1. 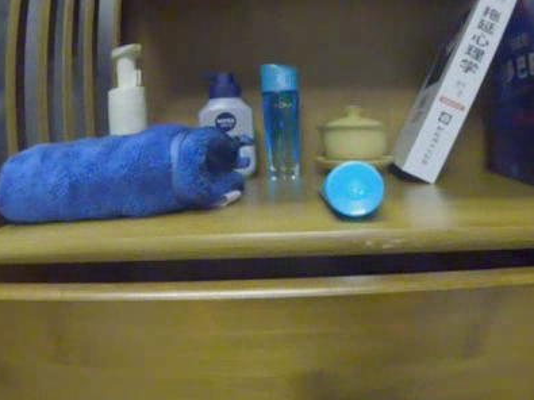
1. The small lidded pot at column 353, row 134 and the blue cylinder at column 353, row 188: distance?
about 21.7 cm
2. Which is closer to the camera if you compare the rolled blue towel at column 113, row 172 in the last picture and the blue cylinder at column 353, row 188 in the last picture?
the blue cylinder
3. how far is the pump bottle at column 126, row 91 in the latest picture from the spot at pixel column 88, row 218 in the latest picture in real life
about 24.2 cm
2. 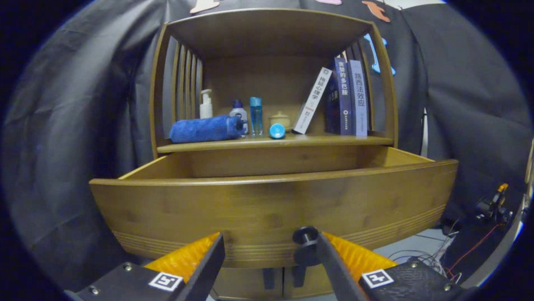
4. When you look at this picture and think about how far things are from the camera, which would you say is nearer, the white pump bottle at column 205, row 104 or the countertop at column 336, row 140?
the countertop
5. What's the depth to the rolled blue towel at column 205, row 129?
about 40.4 cm
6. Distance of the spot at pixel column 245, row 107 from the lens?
about 68.5 cm
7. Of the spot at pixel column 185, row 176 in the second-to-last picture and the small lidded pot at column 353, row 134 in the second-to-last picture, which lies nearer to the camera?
the spot at pixel column 185, row 176 in the second-to-last picture
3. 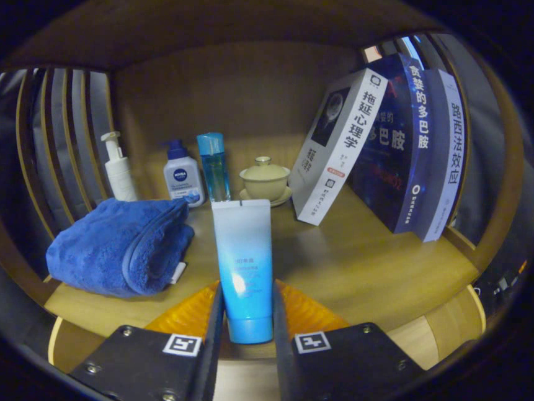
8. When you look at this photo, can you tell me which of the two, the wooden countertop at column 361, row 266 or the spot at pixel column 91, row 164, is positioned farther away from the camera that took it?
the spot at pixel column 91, row 164
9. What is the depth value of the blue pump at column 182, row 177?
about 31.7 cm
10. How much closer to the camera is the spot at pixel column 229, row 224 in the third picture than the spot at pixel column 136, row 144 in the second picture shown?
58.6 cm
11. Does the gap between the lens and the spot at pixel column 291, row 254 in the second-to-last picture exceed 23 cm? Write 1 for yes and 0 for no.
0
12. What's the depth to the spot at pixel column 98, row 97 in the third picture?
about 24.6 cm
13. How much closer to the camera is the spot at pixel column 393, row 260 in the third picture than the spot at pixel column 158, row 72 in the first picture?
38.2 cm
